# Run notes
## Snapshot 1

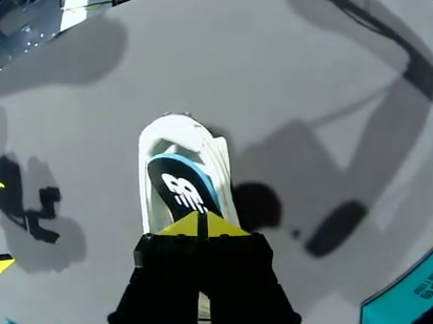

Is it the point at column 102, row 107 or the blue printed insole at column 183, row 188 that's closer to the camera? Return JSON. {"value": "blue printed insole at column 183, row 188"}
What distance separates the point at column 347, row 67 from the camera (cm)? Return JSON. {"value_cm": 27.8}
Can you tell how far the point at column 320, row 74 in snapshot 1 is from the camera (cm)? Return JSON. {"value_cm": 27.8}
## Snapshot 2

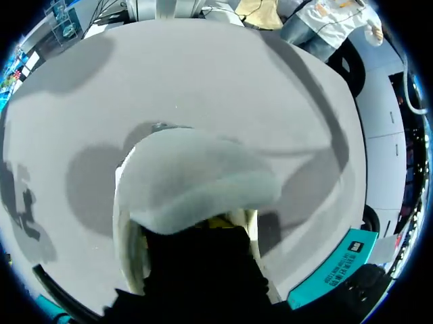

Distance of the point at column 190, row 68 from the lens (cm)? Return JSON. {"value_cm": 16.2}
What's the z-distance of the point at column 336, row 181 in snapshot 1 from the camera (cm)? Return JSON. {"value_cm": 27.0}
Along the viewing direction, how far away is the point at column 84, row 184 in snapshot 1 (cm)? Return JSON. {"value_cm": 27.6}
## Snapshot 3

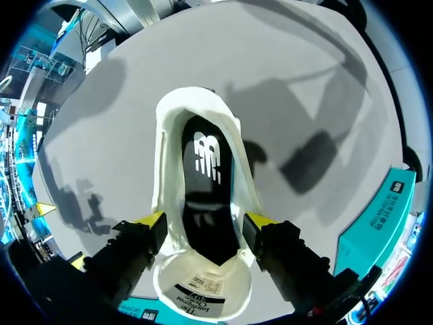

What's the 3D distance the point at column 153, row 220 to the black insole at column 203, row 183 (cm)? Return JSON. {"value_cm": 9.3}
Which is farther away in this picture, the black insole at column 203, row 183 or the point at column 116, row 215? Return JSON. {"value": "point at column 116, row 215"}
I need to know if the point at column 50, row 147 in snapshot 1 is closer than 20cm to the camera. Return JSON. {"value": false}
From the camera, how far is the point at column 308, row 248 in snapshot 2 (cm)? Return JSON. {"value_cm": 20.7}
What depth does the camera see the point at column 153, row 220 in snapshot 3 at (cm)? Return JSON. {"value_cm": 8.0}
